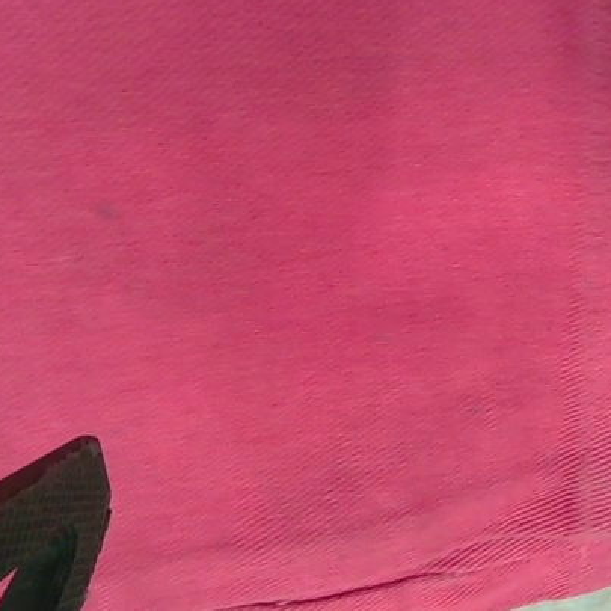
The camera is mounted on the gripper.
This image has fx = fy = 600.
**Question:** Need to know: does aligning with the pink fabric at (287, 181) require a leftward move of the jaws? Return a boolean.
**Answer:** true

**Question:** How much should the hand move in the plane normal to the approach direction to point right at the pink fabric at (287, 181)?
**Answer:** 0.8 inches to the left, then 1.3 inches up

